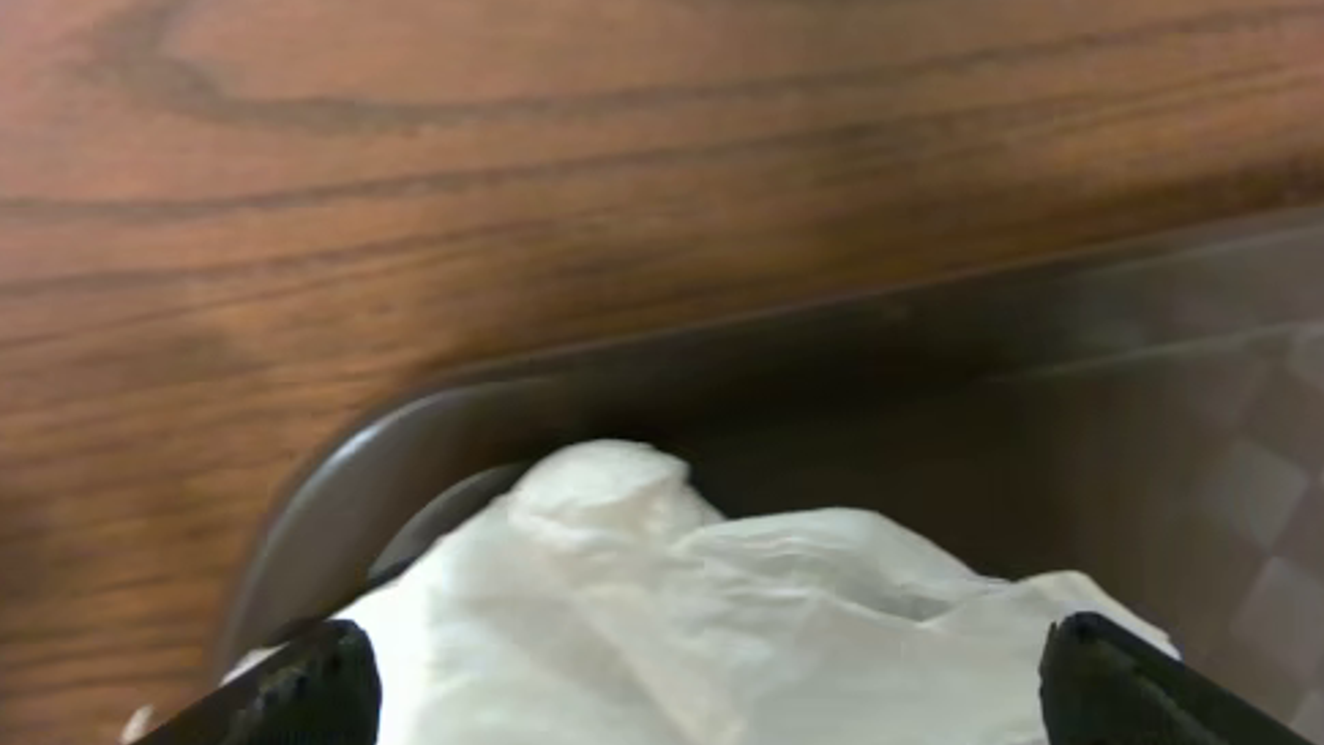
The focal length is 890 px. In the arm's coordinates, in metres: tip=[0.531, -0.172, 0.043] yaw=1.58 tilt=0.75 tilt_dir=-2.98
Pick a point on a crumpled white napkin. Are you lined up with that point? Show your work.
Crumpled white napkin: at (732, 637)
Spot straight below the gripper: (737, 648)
Offset right in the image ≈ -0.001 m
Offset up in the image ≈ 0.002 m
Image right, in the arm's axes = (cos(yaw), sin(yaw)) = (cos(1.58), sin(1.58)) = (-0.009, 1.000)
Image up, in the arm's axes = (-sin(yaw), cos(yaw)) = (-1.000, -0.009)
Move = offset right * image right + offset up * image up = -0.001 * (-0.009, 1.000) + 0.002 * (-1.000, -0.009) = (-0.002, -0.001) m
Goal = tip + move = (0.531, -0.172) + (-0.002, -0.001) = (0.529, -0.173) m
Length of the move = sqrt((-0.002)^2 + (-0.001)^2) = 0.002 m
Lined up (within 0.02 m)? 0.002 < 0.02, so yes
